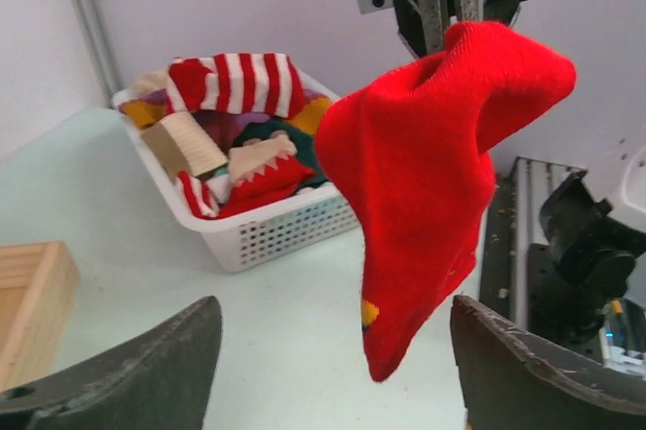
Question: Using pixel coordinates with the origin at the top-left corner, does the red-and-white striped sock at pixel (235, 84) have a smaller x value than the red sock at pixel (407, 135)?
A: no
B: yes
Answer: B

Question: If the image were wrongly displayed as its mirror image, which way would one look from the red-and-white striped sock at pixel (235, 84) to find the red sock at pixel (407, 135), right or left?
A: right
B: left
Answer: B

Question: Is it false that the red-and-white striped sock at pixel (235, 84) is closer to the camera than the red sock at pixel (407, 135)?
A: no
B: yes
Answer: B

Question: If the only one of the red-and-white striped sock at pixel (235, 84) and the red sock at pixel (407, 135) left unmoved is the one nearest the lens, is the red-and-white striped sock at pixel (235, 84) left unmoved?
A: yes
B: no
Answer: B

